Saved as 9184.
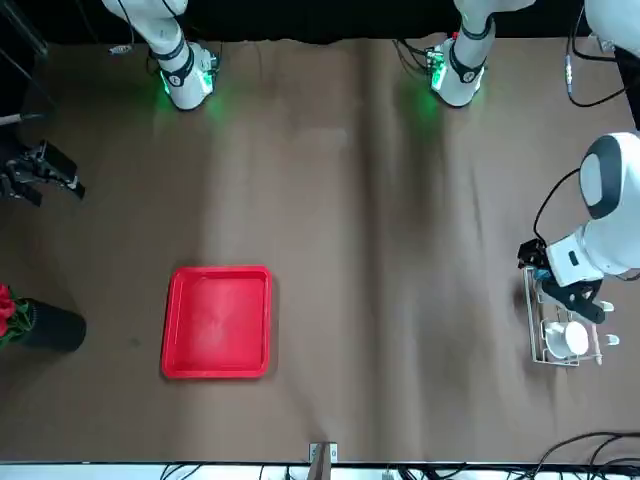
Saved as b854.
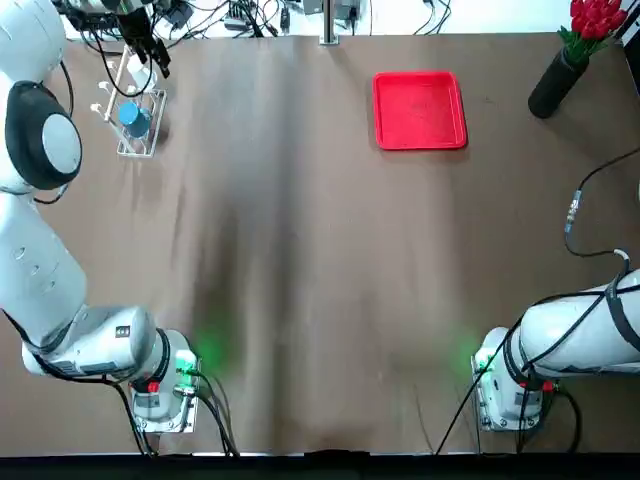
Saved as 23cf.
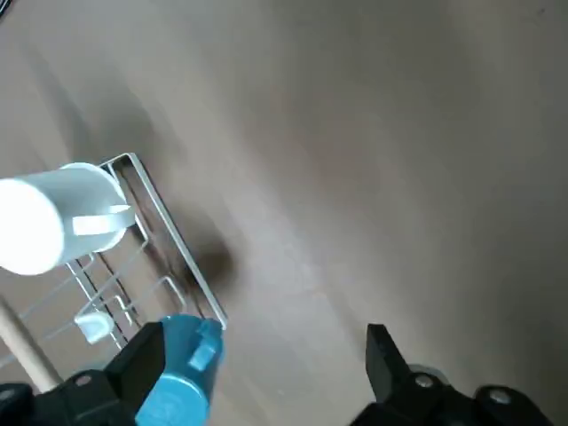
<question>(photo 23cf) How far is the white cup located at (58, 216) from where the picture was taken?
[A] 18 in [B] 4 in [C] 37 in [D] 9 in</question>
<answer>D</answer>
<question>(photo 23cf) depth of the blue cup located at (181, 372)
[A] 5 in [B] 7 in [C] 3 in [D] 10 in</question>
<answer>D</answer>
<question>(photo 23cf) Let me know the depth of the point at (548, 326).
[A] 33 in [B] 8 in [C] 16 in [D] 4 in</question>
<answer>C</answer>
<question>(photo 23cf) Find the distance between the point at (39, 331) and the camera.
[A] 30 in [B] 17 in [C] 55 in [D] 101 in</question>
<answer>B</answer>
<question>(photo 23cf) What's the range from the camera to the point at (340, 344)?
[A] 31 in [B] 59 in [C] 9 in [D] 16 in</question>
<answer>D</answer>
